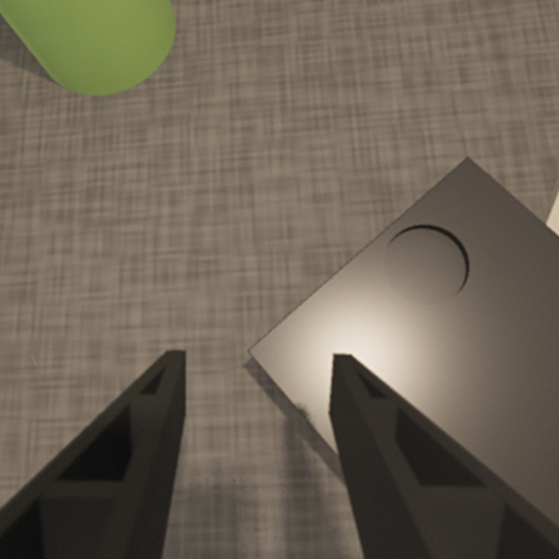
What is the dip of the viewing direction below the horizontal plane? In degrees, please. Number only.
76
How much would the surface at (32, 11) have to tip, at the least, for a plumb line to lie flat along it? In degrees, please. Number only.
1
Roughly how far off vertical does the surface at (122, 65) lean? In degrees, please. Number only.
1
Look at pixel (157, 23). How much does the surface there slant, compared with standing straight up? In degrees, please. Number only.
1
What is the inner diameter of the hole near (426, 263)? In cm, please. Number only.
4
